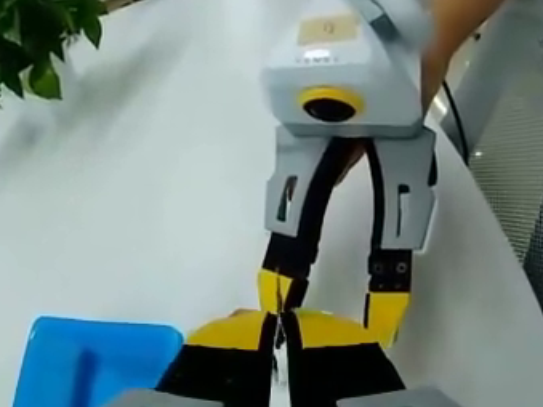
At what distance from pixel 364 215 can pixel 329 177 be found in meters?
0.099

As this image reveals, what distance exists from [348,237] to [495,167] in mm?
167

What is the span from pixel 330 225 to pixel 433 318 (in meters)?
0.108

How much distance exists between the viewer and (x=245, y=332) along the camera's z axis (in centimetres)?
9.5

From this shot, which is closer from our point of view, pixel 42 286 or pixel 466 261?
pixel 466 261

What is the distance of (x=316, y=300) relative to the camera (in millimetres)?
223

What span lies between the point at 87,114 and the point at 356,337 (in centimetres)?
58.8

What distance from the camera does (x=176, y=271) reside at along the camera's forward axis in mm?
264

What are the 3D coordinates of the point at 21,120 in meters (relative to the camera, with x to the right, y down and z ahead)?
(-0.583, -0.169, 0.614)

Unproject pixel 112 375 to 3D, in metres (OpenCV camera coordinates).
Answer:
(-0.114, 0.129, 0.205)

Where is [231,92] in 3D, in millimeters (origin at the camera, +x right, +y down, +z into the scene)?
(-56, -153, 448)

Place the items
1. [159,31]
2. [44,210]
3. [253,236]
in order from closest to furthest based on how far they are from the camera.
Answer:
[253,236]
[44,210]
[159,31]

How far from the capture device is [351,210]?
10.56 inches

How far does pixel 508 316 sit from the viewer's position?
17.5cm

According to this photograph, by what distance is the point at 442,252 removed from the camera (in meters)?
0.222

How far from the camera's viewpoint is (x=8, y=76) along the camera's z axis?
15.06 inches

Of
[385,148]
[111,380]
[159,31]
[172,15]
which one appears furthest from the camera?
[172,15]

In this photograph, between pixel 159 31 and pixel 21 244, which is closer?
pixel 21 244

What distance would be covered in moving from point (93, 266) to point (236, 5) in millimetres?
818

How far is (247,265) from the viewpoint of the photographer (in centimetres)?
25.6

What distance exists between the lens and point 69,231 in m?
0.323

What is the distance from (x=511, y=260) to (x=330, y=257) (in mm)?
138
